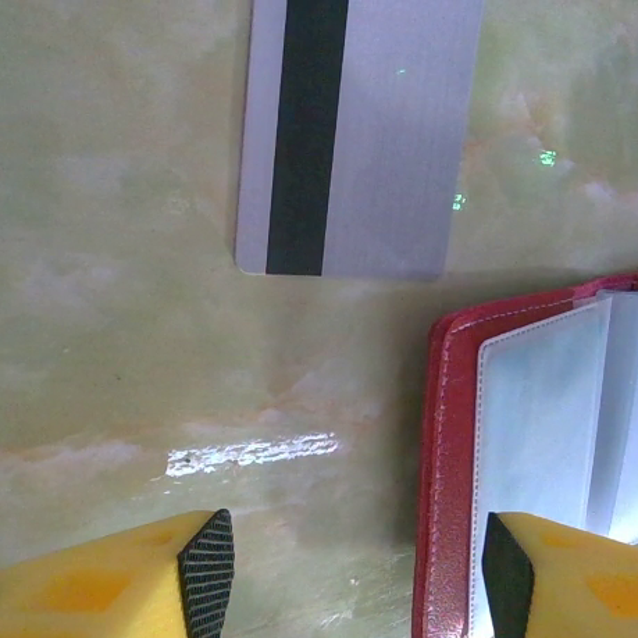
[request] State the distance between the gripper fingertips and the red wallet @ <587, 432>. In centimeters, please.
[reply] 10.0 cm
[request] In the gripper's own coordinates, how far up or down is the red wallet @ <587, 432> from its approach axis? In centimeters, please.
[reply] down: 3.5 cm
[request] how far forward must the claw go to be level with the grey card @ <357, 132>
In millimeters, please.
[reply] 48 mm
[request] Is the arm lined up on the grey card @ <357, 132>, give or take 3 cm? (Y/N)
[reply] N
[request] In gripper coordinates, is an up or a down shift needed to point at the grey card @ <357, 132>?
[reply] up
